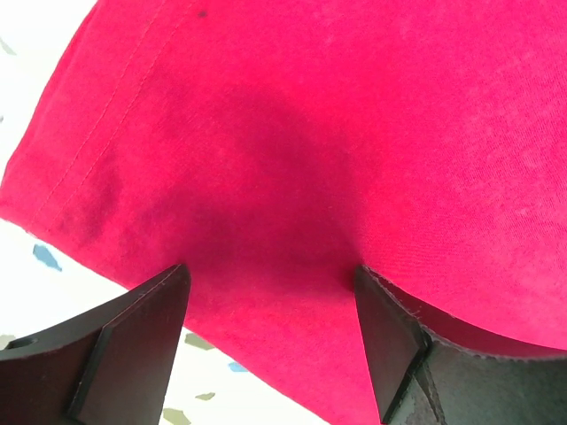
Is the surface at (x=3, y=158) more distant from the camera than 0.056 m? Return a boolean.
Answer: True
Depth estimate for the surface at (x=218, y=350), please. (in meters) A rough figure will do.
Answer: 0.17 m.
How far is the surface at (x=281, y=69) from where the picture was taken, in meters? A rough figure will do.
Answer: 0.11 m.
